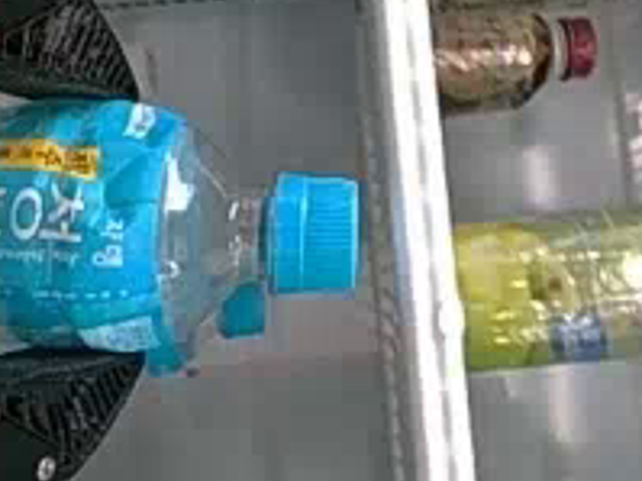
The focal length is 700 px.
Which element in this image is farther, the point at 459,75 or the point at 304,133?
the point at 304,133

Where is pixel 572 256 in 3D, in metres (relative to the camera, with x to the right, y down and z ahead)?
(0.088, 0.006, 0.238)

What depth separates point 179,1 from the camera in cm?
53.6

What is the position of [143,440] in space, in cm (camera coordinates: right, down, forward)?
(-13.2, 15.0, 54.0)

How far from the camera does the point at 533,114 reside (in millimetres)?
540

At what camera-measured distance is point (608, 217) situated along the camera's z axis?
0.248 metres

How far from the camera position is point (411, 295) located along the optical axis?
0.616 ft

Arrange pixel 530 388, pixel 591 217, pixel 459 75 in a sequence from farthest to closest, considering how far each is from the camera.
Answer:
pixel 530 388 > pixel 459 75 > pixel 591 217

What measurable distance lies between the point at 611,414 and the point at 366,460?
0.625 ft

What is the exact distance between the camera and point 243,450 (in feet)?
1.761

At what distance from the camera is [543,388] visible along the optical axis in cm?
52.9

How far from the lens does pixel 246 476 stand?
1.758 feet

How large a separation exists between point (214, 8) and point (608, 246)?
0.399m

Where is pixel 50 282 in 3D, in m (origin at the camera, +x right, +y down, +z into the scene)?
(-0.060, 0.009, 0.162)

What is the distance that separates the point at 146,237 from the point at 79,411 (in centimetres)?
4.1

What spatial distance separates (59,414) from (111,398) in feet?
0.064

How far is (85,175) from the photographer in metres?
0.163

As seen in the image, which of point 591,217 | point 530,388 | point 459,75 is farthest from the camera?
point 530,388

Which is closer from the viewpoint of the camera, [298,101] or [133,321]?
[133,321]

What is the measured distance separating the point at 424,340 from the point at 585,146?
406 mm

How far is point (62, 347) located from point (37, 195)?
0.036 meters

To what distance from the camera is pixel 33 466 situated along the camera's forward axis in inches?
5.72

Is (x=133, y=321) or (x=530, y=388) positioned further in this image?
(x=530, y=388)
